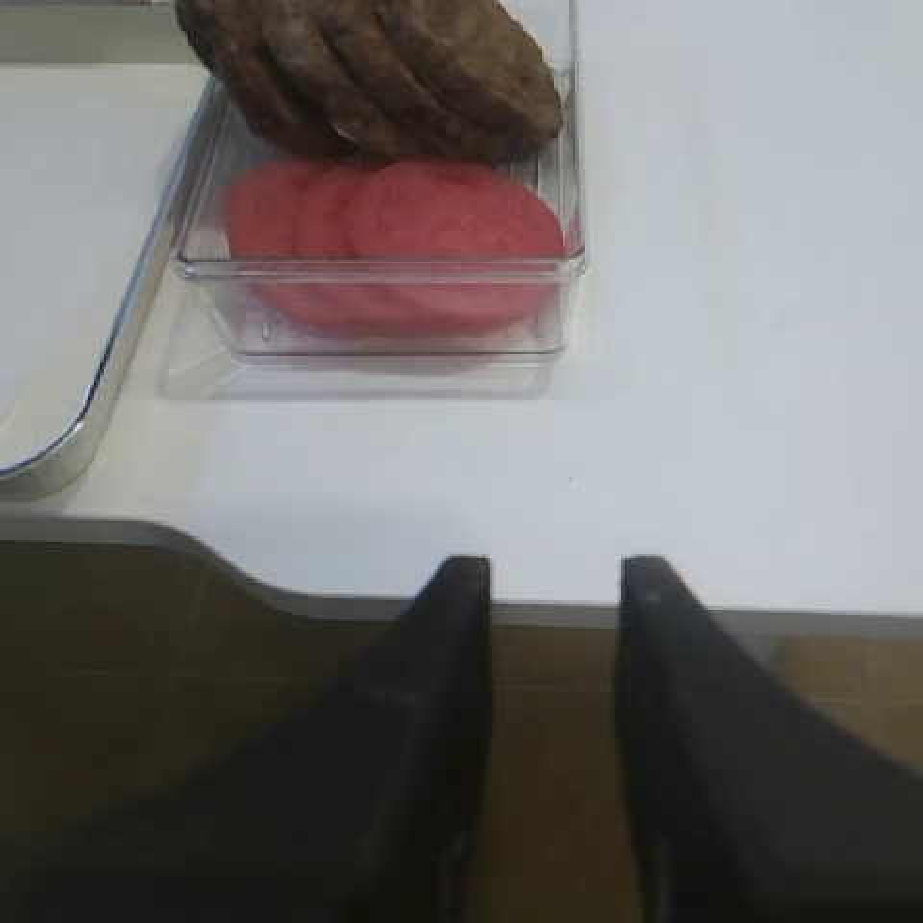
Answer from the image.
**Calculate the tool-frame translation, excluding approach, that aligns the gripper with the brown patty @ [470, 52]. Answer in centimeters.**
Left by 3.2cm, then up by 7.0cm.

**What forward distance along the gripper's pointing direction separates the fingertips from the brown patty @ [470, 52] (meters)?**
0.284m.

